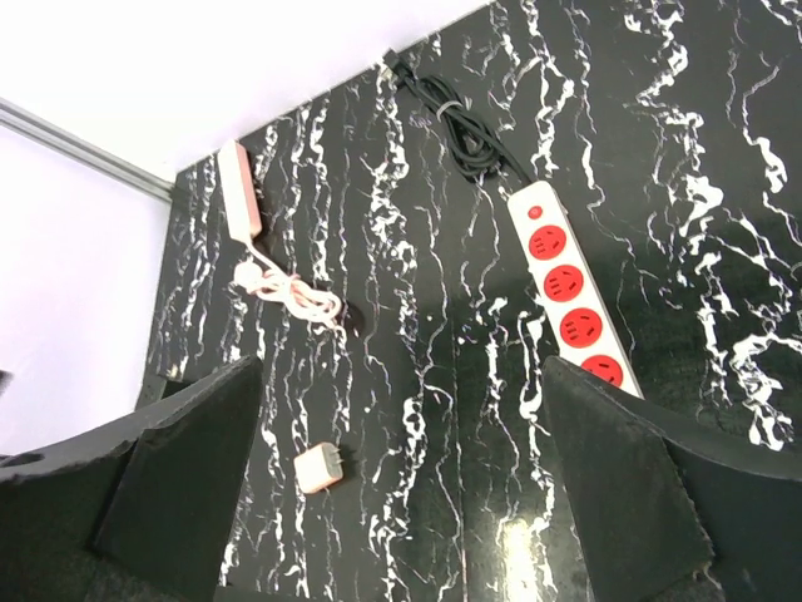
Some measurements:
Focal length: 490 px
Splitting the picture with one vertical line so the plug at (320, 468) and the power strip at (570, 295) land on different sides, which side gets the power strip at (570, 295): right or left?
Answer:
right
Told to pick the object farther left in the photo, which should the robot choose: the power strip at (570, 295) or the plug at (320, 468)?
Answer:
the plug
